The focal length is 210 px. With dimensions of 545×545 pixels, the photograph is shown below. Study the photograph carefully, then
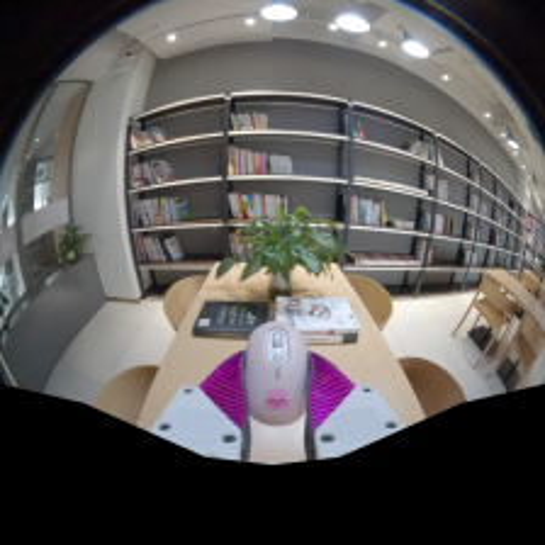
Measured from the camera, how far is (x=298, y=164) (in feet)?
6.42

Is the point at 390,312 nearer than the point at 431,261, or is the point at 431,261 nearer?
the point at 390,312

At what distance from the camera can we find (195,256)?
2270 mm

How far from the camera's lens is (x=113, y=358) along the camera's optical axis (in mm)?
1326

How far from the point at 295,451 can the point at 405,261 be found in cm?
243.2

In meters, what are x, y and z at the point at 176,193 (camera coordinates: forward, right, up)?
(2.061, -1.062, 0.862)

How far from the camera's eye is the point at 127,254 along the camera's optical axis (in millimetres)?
1931

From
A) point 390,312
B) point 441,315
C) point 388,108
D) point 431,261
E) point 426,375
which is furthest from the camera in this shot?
point 431,261

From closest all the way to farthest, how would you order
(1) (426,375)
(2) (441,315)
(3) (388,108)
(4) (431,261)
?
(1) (426,375)
(3) (388,108)
(2) (441,315)
(4) (431,261)

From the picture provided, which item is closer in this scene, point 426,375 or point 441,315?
point 426,375

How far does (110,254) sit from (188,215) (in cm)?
104.9

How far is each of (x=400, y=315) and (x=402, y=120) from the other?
219.6cm

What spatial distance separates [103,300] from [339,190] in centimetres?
311.7

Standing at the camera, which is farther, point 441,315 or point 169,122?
point 441,315

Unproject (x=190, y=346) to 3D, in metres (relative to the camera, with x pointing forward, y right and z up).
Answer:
(0.602, -0.256, -0.234)

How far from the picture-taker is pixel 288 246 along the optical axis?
71.8 centimetres

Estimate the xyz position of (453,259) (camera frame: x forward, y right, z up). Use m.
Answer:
(2.406, 2.838, 0.199)

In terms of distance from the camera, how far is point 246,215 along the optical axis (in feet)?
6.61

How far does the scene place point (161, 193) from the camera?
204.2 cm

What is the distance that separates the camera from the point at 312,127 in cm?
180.2

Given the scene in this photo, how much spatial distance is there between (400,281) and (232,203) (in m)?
2.35

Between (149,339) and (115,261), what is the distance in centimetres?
103.2

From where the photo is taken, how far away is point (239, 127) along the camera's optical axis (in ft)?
5.42
